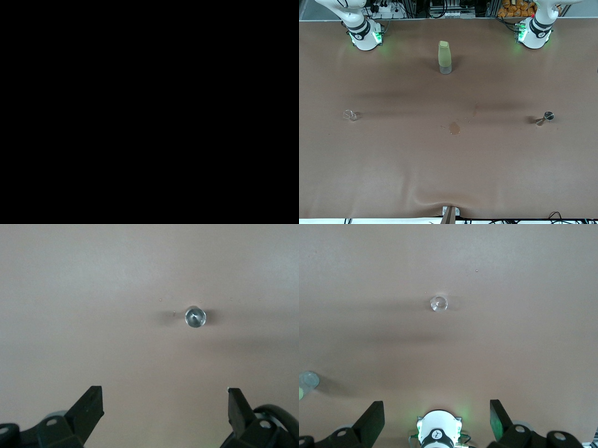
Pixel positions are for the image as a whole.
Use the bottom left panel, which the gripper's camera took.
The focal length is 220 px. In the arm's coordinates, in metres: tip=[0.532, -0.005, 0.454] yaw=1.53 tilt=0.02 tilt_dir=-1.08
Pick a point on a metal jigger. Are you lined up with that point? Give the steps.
Metal jigger: at (194, 317)
Where the gripper would land: (178, 323)
Error right in the image ≈ 0.040 m
Error up in the image ≈ 0.027 m
Image right, in the arm's axes = (cos(yaw), sin(yaw)) = (cos(1.53), sin(1.53)) = (0.041, 0.999)
Image up, in the arm's axes = (-sin(yaw), cos(yaw)) = (-0.999, 0.041)
Move = error right × image right + error up × image up = 0.040 × (0.041, 0.999) + 0.027 × (-0.999, 0.041) = (-0.025, 0.041) m
Target = tip + move = (0.532, -0.005) + (-0.025, 0.041) = (0.507, 0.036) m
Distance to move = √((-0.025)² + 0.041²) = 0.048 m
Lined up (within 0.02 m)? 0.048 ≥ 0.02, so no
